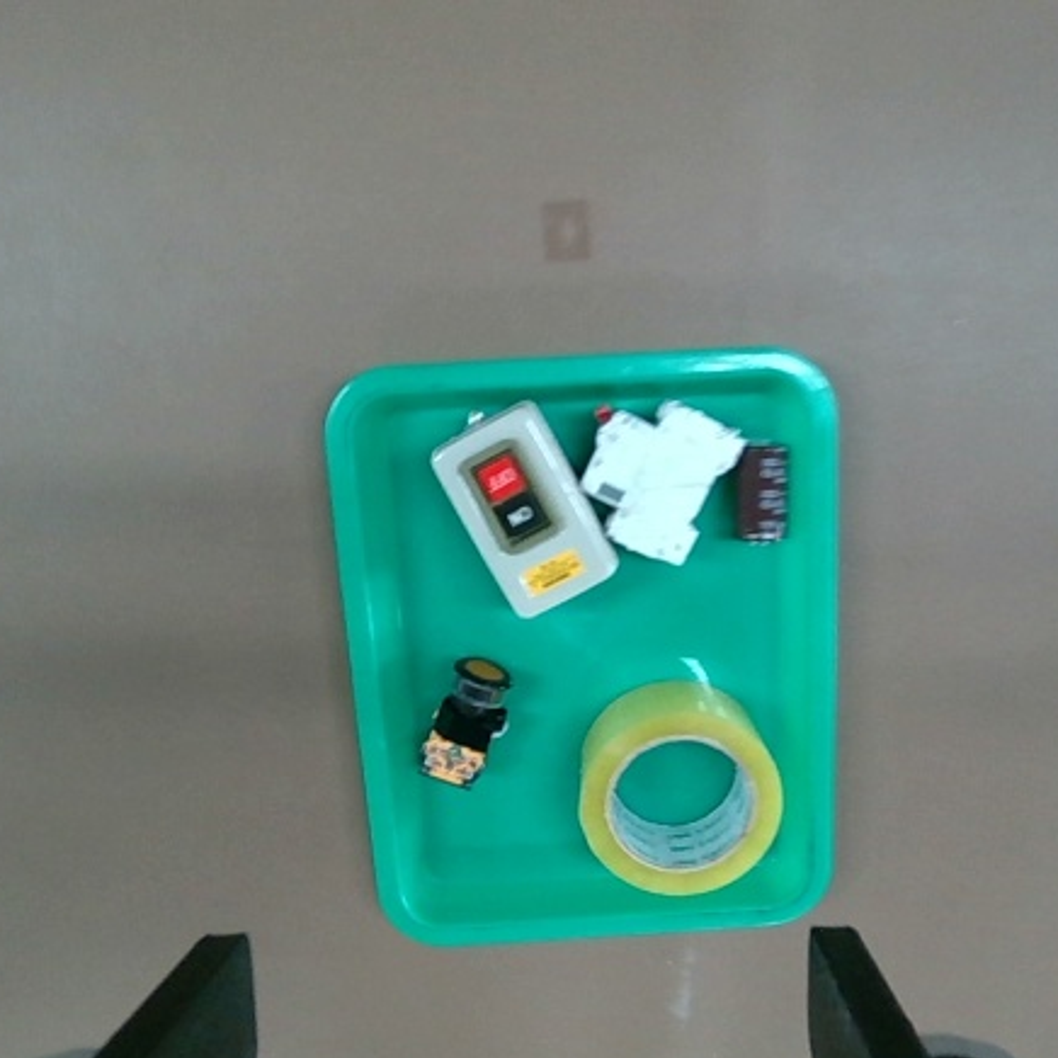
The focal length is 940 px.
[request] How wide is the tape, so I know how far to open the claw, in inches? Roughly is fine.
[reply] ~4 in
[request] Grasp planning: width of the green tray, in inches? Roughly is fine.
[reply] ~10 in
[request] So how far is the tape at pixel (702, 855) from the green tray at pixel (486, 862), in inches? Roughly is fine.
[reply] ~5 in
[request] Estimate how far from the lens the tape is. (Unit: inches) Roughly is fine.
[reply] ~21 in
